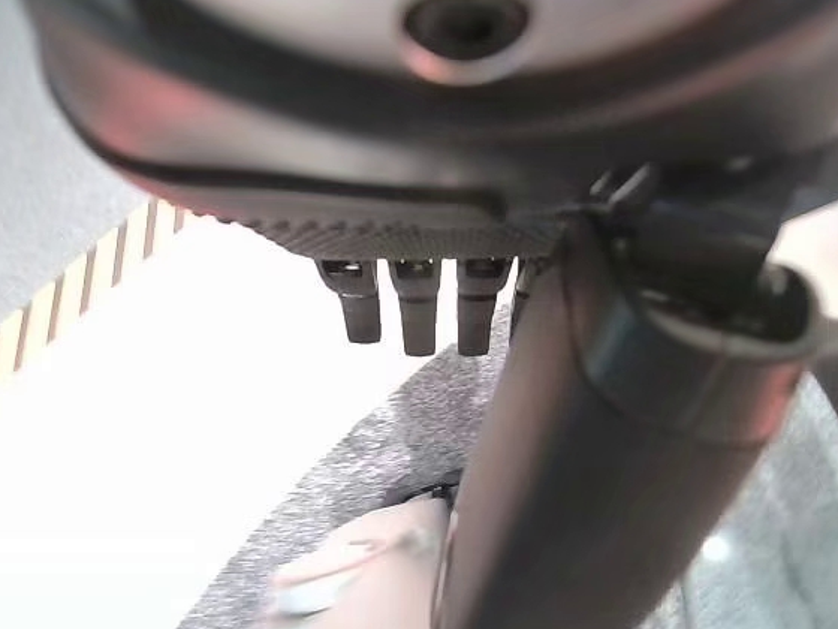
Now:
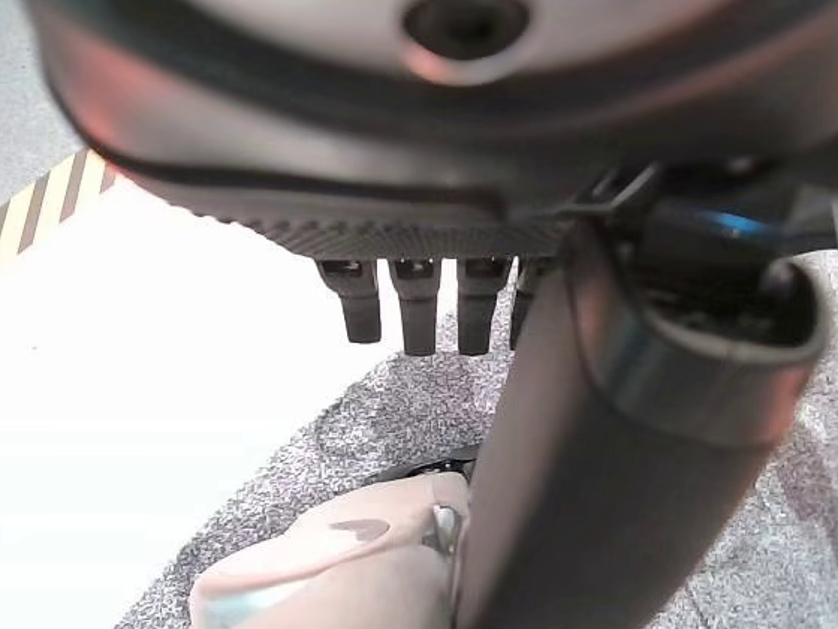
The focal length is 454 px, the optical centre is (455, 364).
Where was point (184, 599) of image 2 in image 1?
[234, 600]
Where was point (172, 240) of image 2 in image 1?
[205, 302]
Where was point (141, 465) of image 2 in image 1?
[193, 493]
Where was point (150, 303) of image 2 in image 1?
[190, 357]
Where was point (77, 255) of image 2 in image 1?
[127, 318]
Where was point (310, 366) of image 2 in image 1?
[324, 406]
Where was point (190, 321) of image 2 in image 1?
[224, 371]
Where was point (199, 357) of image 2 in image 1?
[234, 402]
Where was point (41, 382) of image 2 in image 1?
[107, 428]
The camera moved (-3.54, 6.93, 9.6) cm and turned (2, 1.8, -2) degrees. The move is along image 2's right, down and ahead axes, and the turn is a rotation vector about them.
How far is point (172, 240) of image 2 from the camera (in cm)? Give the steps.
Match in image 1: (205, 302)
Lens distortion: small
With the camera's turn undone = (205, 302) rotated by (-2, -1.8, 2) degrees = (189, 308)
Shift in y = 308 - 240 = 68 px
Pixels from centre = 308 - 364 = -56 px
Depth = (focal length × move down - pixels from centre × move ahead) / shift = (454 × 6.93 - (-56) × 9.6) / 68 = (3146.22 - (-537.6)) / 68 = 3683.82 / 68 = 54.2 cm
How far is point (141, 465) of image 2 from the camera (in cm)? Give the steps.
Match in image 1: (193, 493)
Lens distortion: small
With the camera's turn undone = (193, 493) rotated by (-2, -1.8, 2) degrees = (166, 503)
Shift in y = 503 - 465 = 38 px
Pixels from centre = 503 - 364 = 139 px
Depth = (focal length × move down - pixels from centre × move ahead) / shift = (454 × 6.93 - 139 × 9.6) / 38 = (3146.22 - 1334.4) / 38 = 1811.82 / 38 = 47.7 cm
